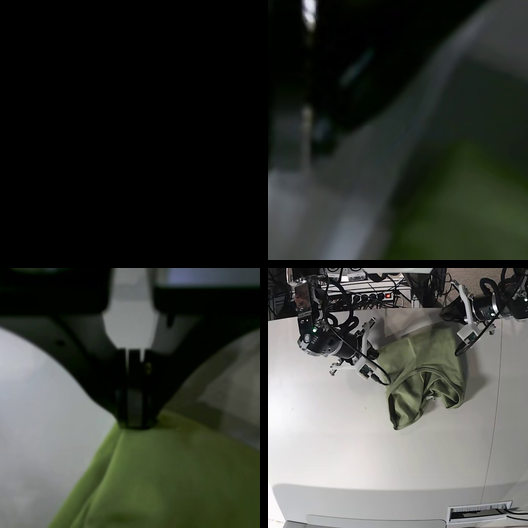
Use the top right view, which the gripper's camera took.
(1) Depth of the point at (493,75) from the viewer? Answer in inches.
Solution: about 6.2 in
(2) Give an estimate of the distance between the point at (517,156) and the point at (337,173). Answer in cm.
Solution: about 6.3 cm
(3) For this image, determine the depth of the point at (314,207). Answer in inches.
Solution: about 6.7 in
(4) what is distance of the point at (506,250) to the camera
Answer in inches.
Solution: about 6.1 in
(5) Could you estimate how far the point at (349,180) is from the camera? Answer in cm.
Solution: about 16.7 cm
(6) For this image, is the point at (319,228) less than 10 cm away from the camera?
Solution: no
